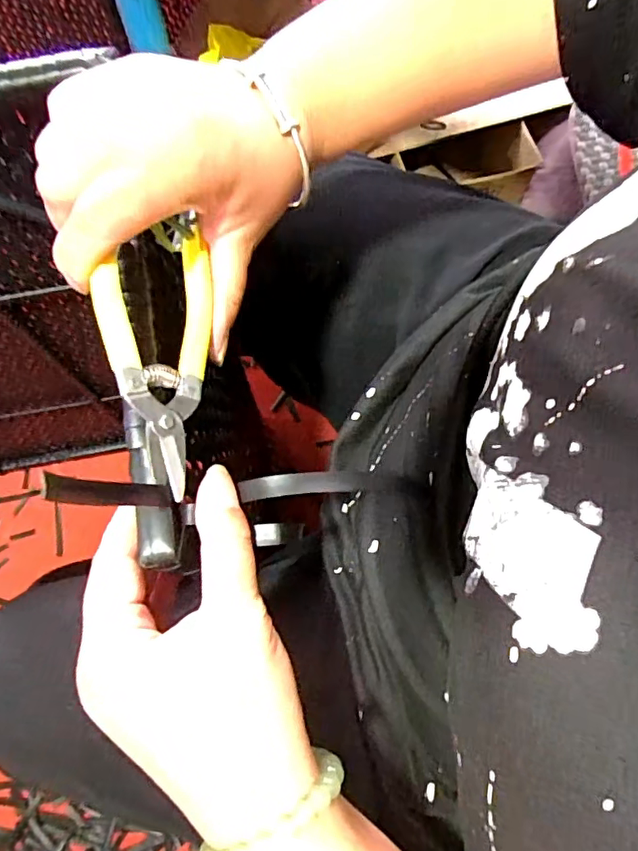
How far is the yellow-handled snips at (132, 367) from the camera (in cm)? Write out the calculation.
Endpoints: (115, 256), (183, 501)
True size ≈ 10.8 cm
Apparent size = sqrt((183 - 115)^2 + (501 - 256)^2) = 254 px
Focal length ≈ 540 px
Distance = focal length * true size / apparent size = 540 * 10.8 / 254 = 23.0 cm
